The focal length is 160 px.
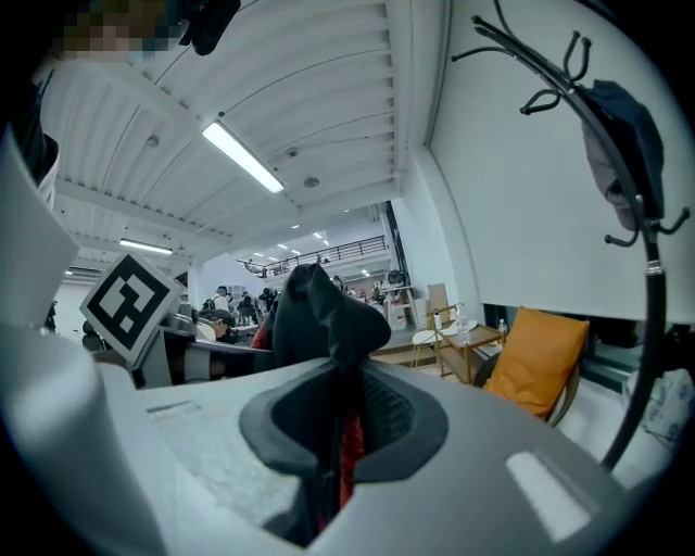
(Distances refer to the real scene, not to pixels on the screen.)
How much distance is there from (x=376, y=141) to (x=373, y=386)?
2.478 meters

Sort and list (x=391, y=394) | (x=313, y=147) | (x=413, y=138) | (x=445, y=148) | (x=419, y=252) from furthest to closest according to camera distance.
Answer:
(x=419, y=252)
(x=313, y=147)
(x=413, y=138)
(x=445, y=148)
(x=391, y=394)

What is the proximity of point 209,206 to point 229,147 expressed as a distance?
154.8 cm

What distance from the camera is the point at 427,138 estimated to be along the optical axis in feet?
4.606

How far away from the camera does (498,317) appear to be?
1189 mm

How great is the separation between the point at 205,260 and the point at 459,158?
15.973 feet

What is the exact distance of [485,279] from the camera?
3.818 feet

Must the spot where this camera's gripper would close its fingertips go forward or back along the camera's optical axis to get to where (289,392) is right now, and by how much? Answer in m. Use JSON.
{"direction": "back", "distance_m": 0.043}

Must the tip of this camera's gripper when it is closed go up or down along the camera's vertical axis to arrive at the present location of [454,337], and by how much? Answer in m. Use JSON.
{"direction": "down", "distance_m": 0.328}

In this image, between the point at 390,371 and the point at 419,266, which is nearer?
the point at 390,371

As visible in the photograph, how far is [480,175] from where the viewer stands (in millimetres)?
899

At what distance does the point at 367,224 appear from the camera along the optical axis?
13.694 ft

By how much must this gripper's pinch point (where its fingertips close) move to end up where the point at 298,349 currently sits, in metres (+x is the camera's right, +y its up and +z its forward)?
(-0.031, -0.002, 0.009)

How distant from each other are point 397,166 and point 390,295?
215.4 centimetres

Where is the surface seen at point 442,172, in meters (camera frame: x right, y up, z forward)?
(1.010, 1.122, 1.433)

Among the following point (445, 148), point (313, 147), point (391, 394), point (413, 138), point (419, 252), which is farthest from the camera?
point (419, 252)

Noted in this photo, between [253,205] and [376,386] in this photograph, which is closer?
[376,386]

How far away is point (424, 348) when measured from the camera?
7.063ft

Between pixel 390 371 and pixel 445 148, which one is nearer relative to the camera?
pixel 390 371

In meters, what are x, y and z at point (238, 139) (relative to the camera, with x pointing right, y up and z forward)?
(-0.975, 1.225, 1.035)

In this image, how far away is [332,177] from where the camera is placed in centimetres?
231.8

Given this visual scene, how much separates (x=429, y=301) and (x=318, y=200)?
2.555 m

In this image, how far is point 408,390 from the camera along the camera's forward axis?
0.066m

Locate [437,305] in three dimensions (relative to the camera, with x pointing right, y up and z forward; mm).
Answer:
(1166, -377, 1973)

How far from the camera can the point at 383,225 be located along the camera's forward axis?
402.9 cm

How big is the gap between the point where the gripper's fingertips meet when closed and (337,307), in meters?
0.032

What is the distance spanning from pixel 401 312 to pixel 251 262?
3915 millimetres
